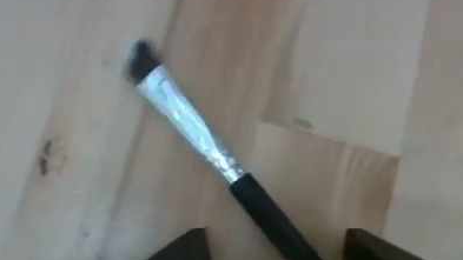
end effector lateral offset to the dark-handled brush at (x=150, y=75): 0.04 m left
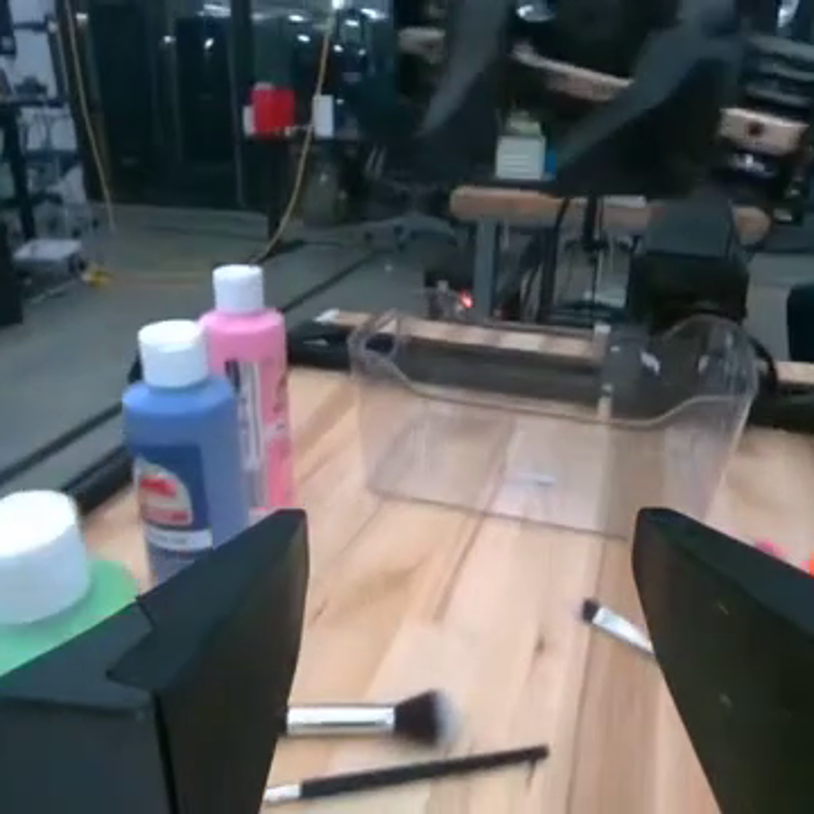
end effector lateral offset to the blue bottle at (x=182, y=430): 0.11 m left
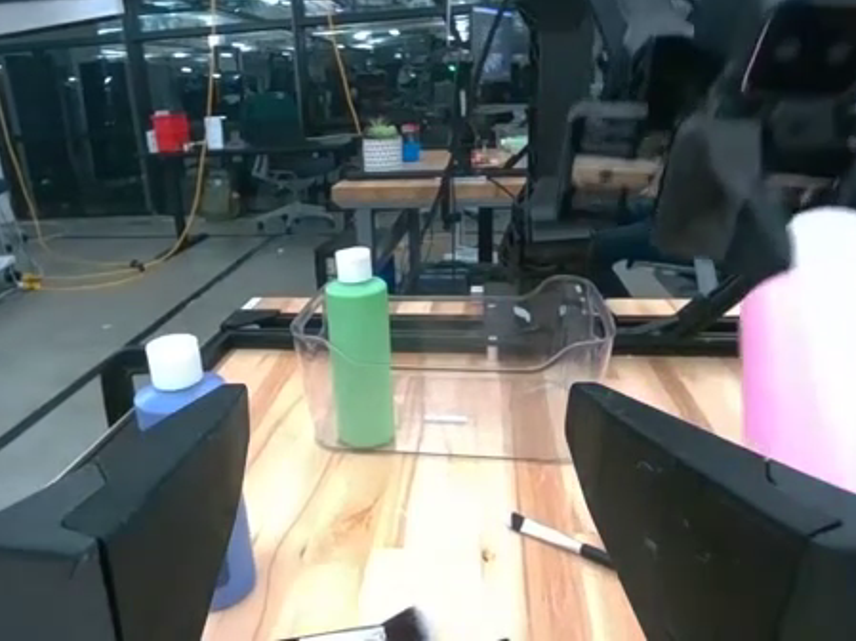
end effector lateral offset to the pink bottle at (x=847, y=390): 0.13 m right
